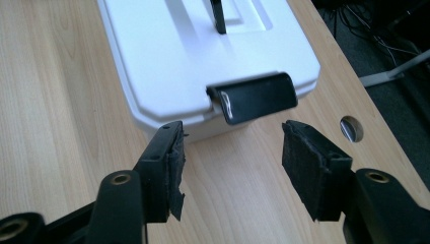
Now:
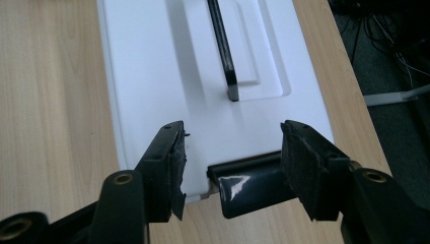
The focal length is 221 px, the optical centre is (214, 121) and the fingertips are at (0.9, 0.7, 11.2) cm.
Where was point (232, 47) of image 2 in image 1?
out of view
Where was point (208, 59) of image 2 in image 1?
[194, 3]
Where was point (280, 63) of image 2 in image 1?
[261, 4]
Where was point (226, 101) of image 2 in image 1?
[215, 34]
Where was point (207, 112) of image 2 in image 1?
[199, 44]
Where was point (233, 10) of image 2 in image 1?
out of view
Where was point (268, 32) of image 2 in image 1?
out of view
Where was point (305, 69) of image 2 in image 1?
[285, 8]
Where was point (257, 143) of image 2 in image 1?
[249, 67]
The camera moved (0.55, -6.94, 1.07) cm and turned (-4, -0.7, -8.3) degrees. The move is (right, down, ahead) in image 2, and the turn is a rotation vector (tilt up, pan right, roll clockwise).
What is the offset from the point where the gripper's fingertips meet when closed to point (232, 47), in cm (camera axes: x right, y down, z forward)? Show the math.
Same point in image 1: out of view, so can't triangulate
Estimated depth ≈ 18.8 cm
Right of the camera = (x - centre x) * depth / focal length = (232 - 214) * 18.8 / 221 = 1.5 cm
Down from the camera = (y - centre y) * depth / focal length = (47 - 121) * 18.8 / 221 = -6.3 cm
Offset = (right, down, depth) - fingertips = (1.5, -6.3, 18.8) - (0.9, 0.7, 11.2) = (0.6, -7.0, 7.6) cm
Between the fingers? no
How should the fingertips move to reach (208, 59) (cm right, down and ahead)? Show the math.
Same point in image 1: (194, 3)
Lens distortion: small
With the camera's turn undone = (194, 3) rotated by (4, 0.7, 8.3) degrees = (215, -19)
Parallax in y = -19 - 59 = -78 px
Pixels from centre = -19 - 121 = -140 px
Depth = (focal length * move down - pixels from centre * move ahead) / parallax = (221 * (-6.94) - (-140) * 1.07) / (-78) = (-1533.74 - (-149.8)) / (-78) = -1383.94 / (-78) = 17.7 cm
Right of the camera = (x - centre x) * depth / focal length = (208 - 214) * 17.7 / 221 = -0.5 cm
Down from the camera = (y - centre y) * depth / focal length = (59 - 121) * 17.7 / 221 = -5.0 cm
Offset = (right, down, depth) - fingertips = (-0.5, -5.0, 17.7) - (0.9, 0.7, 11.2) = (-1.4, -5.7, 6.5) cm
Between the fingers? no
